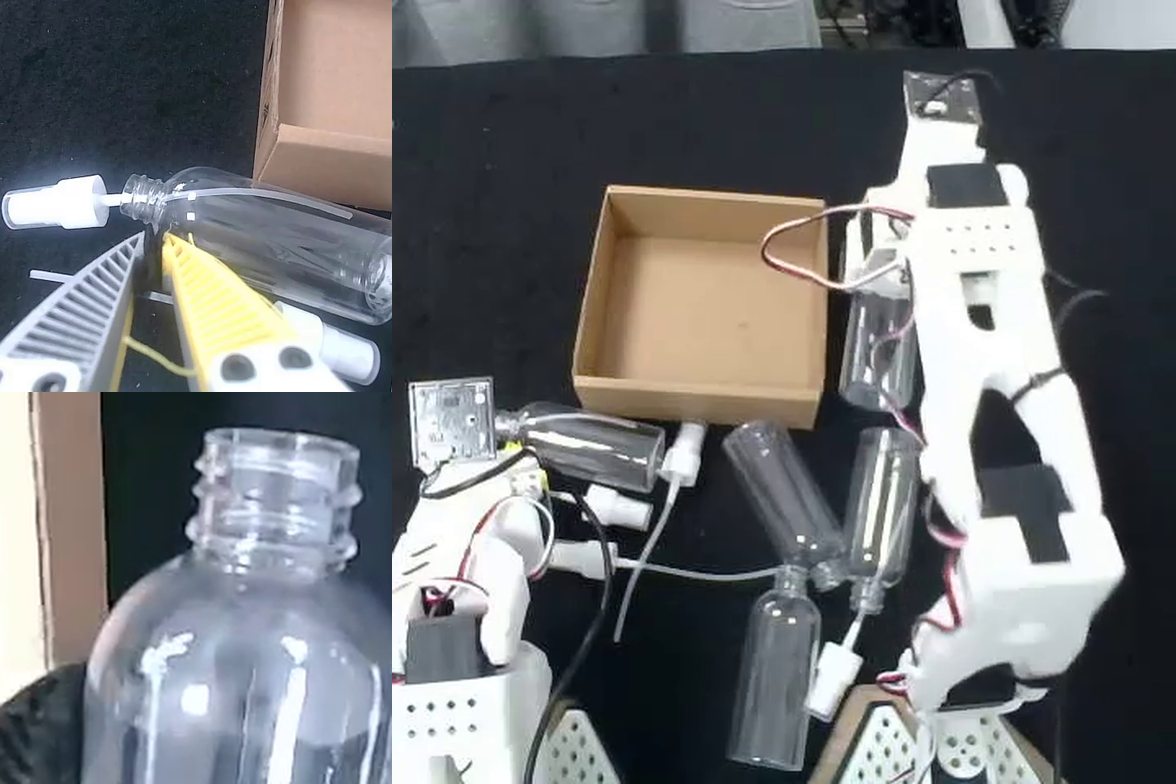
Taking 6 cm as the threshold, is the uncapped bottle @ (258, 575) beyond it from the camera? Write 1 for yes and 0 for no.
1
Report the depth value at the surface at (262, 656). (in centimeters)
11
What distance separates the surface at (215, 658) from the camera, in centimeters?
11
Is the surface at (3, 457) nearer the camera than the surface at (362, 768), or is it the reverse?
surface at (362, 768)
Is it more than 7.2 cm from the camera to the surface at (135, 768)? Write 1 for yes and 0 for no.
1
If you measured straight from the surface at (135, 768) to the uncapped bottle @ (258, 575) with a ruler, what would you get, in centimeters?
3
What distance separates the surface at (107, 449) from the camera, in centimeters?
19
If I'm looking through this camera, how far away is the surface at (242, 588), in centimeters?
12
